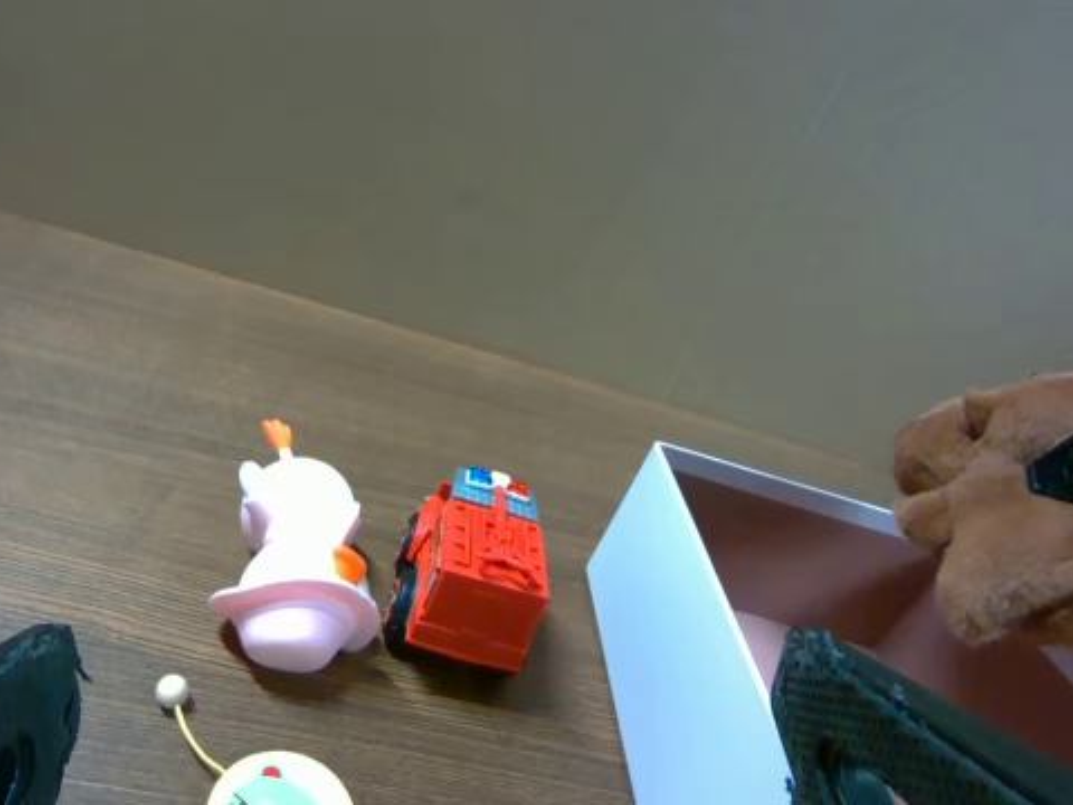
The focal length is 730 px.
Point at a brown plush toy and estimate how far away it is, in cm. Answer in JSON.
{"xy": [1042, 557], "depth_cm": 27.2}
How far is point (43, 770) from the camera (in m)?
0.09
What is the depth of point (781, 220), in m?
0.57
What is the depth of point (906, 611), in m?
0.42
